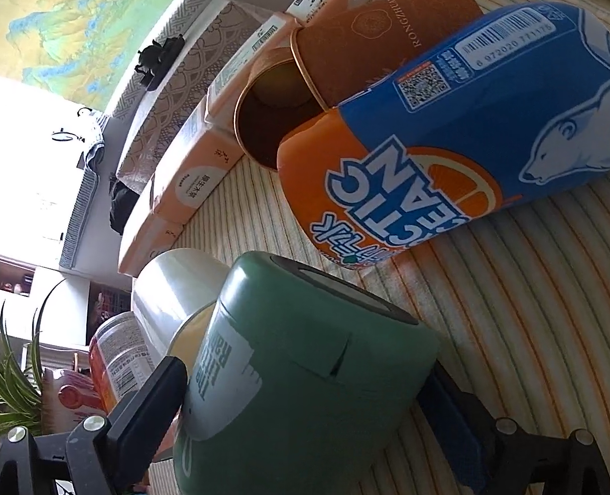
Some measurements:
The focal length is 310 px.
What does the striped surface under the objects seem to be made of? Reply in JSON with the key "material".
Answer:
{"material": "fabric"}
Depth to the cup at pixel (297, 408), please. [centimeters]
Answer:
7.0 centimetres
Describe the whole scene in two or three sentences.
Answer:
A tilted view shows several containers and packages on a striped cloth, including a green rounded object between two dark gripper fingers and a blue and orange package with a polar bear on it. Behind them are brown and pinkish-orange boxes or containers, a pale rounded container and a red can. A plant with long green leaves and a bright room are visible in the background.
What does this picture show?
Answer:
It shows a gripper's dark fingers on either side of a green rounded object, with various packages and containers around it on striped cloth.
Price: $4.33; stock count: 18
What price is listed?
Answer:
The listed price is $4.33.
